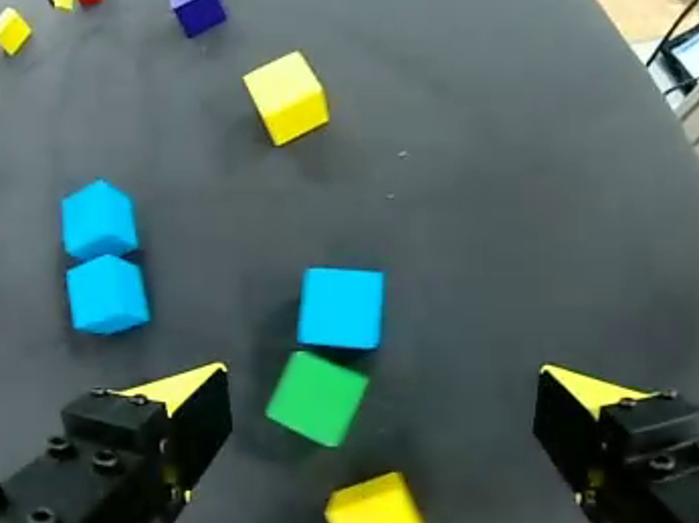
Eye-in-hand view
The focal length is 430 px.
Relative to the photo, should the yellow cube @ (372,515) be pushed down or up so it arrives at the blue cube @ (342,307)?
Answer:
Up
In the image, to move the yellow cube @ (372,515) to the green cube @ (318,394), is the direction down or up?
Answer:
Up
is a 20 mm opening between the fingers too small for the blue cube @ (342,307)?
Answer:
Yes
